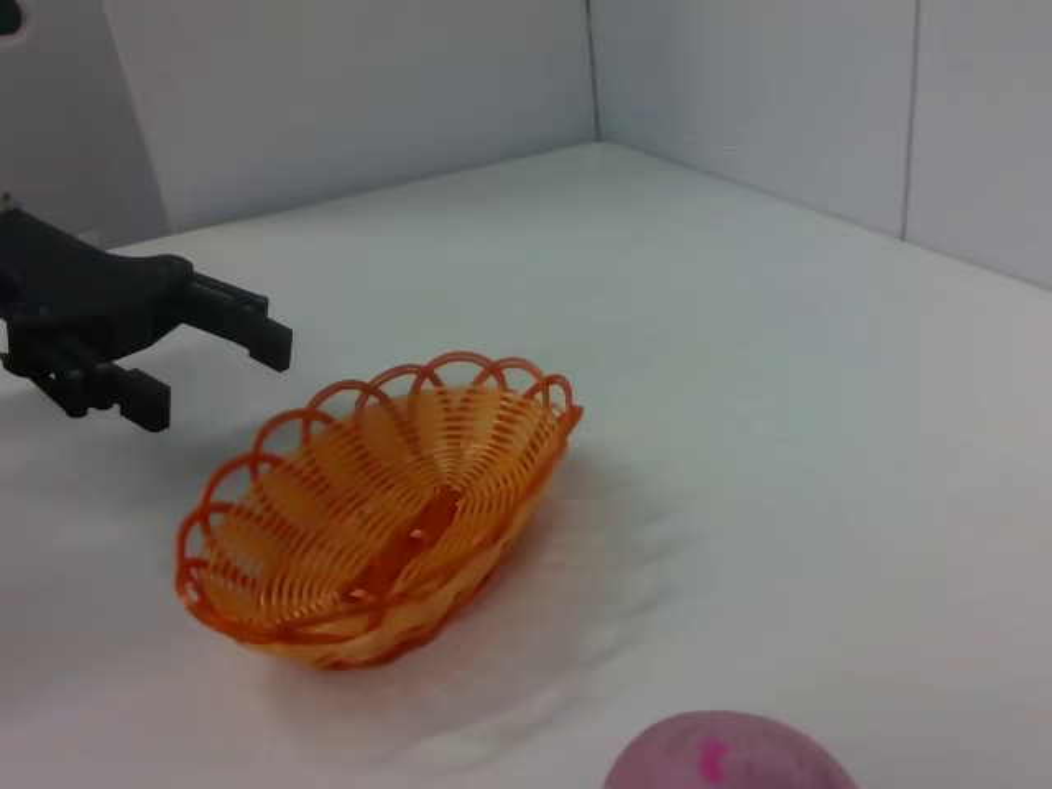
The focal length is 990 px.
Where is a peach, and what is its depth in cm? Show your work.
Location: (732, 758)
Opposite edges: (623, 749), (825, 749)
Size in pixels = 825 - 623 = 202 px
Real size ≈ 4.8 cm
Distance = focal length · real size / size in pixels = 990 · 4.8 / 202 = 23.5 cm
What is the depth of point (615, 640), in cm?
32.5
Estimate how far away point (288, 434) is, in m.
0.478
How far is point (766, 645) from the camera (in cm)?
31.6
